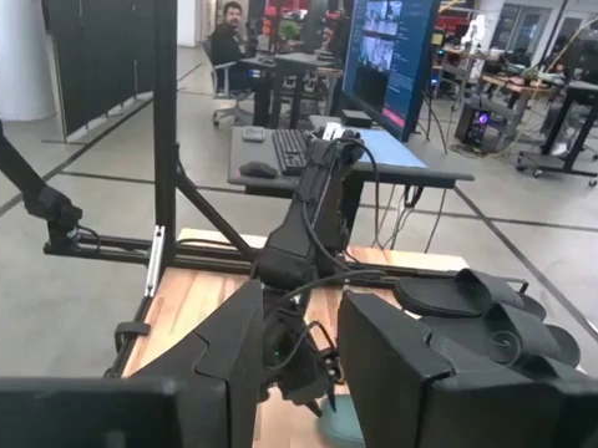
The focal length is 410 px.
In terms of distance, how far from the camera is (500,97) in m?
5.955

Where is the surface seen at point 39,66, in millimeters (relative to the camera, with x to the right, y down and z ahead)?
(-2745, -1670, 3983)

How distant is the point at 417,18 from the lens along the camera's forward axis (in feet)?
3.452

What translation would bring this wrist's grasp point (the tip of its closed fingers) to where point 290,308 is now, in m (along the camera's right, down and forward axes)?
(-0.011, 0.088, 0.403)

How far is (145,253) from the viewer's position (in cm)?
92.0

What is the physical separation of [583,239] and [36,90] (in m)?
5.421

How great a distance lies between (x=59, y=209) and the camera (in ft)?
2.721

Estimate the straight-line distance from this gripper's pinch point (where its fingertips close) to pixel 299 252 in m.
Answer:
0.416

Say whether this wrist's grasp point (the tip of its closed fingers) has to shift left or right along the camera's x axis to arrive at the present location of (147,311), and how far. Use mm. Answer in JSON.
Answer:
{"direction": "left", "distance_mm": 302}

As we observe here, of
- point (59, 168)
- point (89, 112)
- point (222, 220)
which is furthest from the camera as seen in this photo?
point (89, 112)

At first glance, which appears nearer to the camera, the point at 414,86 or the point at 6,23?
the point at 414,86

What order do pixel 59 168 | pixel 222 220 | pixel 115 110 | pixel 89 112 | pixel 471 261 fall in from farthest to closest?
pixel 115 110
pixel 89 112
pixel 59 168
pixel 471 261
pixel 222 220

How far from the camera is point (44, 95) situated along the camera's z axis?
162.87 inches

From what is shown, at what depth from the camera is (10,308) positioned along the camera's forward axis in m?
1.889

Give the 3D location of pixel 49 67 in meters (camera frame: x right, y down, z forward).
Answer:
(-2.680, -1.681, 4.056)

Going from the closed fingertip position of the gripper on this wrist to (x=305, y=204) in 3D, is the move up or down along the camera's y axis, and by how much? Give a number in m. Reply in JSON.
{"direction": "up", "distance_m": 0.046}

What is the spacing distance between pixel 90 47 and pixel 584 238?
16.650ft

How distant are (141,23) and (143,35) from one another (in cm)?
19.0

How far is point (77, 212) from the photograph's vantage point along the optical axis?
884 mm

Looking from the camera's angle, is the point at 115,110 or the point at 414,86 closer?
the point at 414,86

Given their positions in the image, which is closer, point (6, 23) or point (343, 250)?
point (343, 250)

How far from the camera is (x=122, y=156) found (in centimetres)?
387.4

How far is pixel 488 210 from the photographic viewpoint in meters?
3.820

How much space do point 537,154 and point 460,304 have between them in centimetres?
556.4

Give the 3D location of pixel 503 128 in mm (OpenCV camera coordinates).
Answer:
(2762, -1294, 5735)

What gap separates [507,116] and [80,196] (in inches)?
206.76

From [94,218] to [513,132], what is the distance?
5.273 m
